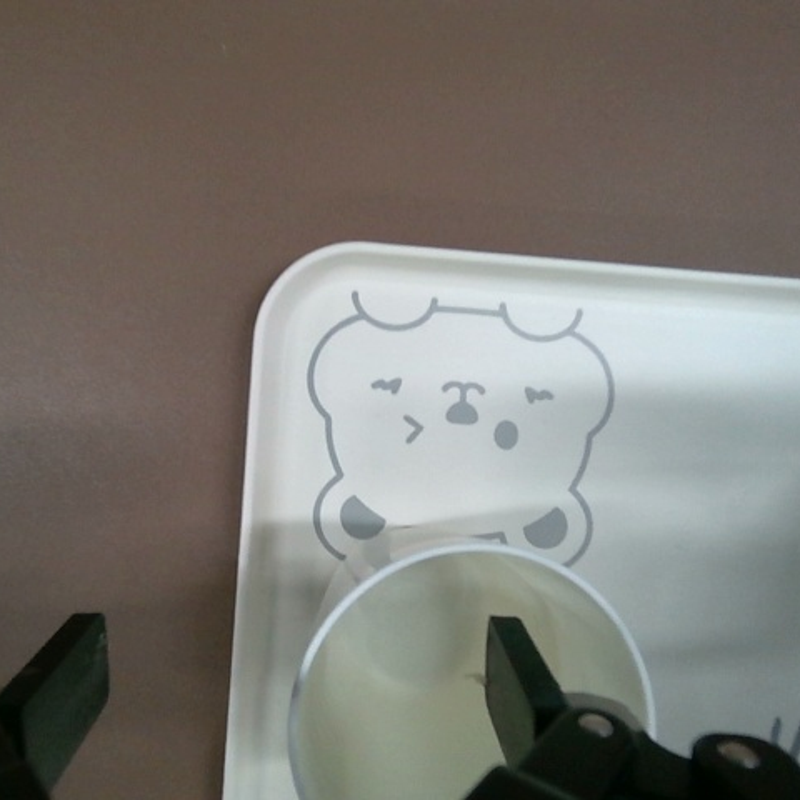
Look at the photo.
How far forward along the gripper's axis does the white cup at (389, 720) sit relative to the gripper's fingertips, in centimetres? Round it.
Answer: Approx. 4 cm.
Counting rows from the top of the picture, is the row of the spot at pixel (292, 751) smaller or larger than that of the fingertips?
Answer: The row number is larger for the spot at pixel (292, 751).
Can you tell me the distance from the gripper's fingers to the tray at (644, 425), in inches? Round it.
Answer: The gap is 6 in.
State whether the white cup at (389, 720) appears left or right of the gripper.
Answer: Confirmed: right.
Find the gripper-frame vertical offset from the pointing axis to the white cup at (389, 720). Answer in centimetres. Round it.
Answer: Move the gripper 4 cm down.
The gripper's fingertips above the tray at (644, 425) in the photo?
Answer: No.
